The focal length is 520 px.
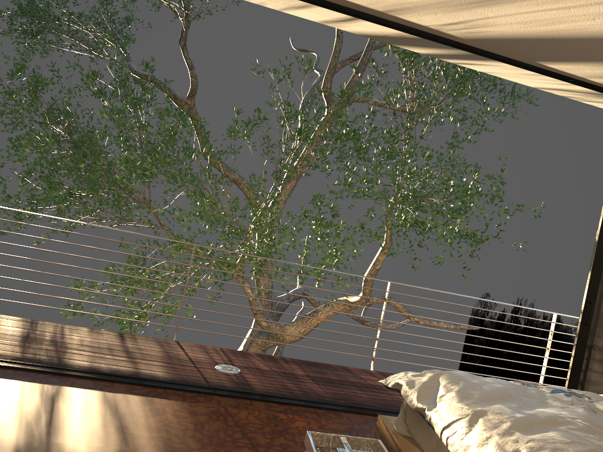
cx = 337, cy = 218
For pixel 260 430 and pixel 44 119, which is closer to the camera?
pixel 260 430

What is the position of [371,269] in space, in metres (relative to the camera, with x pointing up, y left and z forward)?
(-0.96, -0.62, 9.76)

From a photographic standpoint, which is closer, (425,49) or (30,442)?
(30,442)

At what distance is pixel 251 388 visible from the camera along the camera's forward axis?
132 inches

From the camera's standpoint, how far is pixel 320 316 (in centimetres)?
1102

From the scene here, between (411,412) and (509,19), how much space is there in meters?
2.01

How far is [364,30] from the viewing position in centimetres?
382

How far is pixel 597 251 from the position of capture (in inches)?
145

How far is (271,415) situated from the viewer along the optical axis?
3003mm

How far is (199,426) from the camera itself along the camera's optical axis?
2.67 m

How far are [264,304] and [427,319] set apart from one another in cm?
377

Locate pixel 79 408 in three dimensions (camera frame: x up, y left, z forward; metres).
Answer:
(-0.95, 1.29, 2.59)

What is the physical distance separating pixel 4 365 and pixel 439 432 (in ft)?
7.81

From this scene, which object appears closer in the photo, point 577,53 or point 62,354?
point 577,53

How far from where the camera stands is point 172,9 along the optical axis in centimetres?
1001

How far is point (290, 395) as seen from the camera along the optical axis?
3384mm

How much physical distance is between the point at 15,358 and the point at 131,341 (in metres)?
0.87

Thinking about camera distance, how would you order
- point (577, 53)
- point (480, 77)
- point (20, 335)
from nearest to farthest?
point (577, 53) < point (20, 335) < point (480, 77)

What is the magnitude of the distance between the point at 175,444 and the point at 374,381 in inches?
77.7

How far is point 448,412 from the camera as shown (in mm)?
2098

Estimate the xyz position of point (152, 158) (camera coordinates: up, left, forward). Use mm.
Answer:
(865, 2693, 7550)

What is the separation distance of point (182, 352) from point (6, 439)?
5.38ft

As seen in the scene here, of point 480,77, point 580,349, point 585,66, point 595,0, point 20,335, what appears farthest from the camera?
point 480,77
